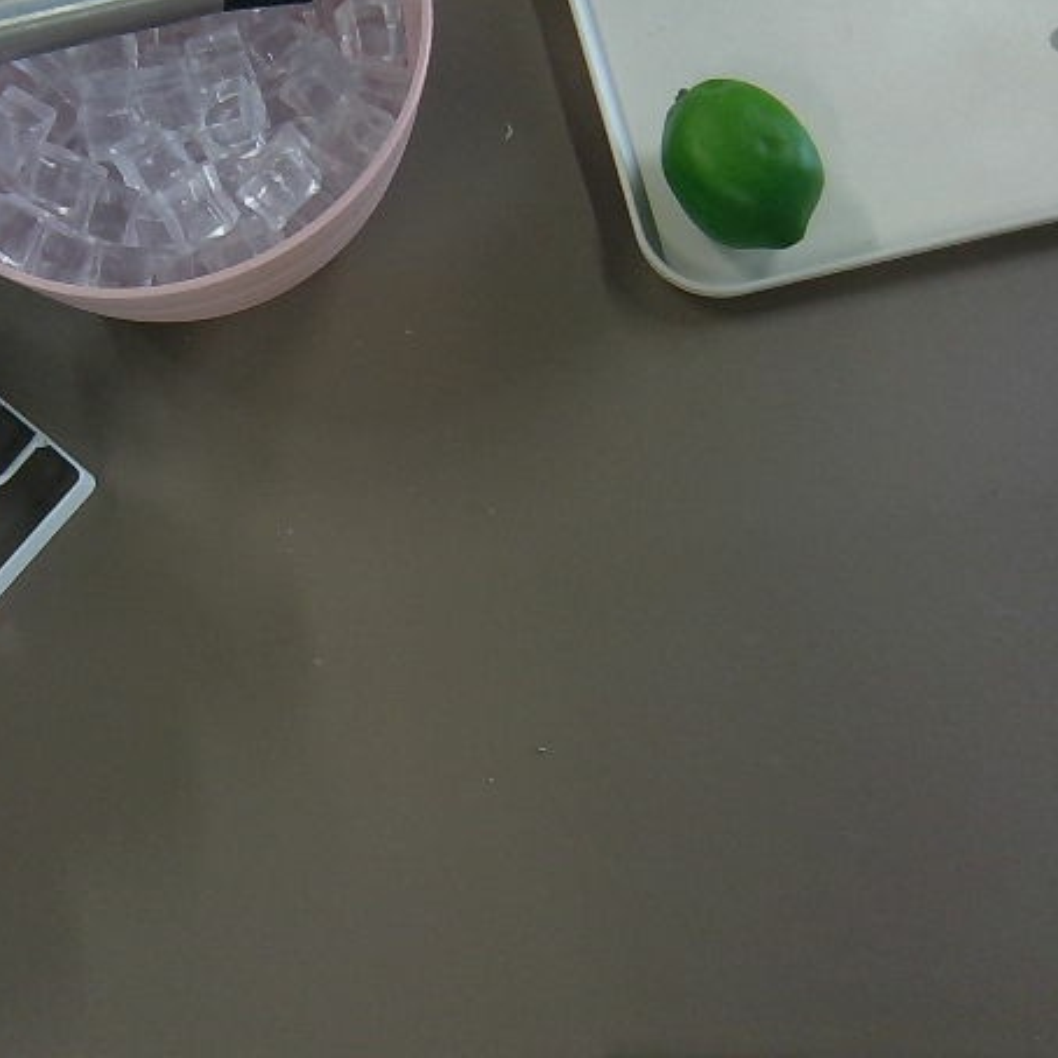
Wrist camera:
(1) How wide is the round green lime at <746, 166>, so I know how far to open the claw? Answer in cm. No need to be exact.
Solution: ~6 cm.
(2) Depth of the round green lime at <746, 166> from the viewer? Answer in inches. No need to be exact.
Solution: ~16 in.
